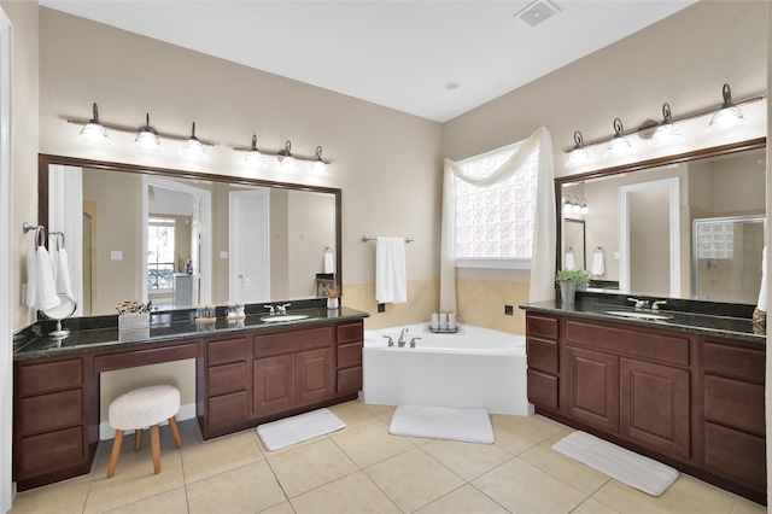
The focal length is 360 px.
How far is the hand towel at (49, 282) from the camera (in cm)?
208.6
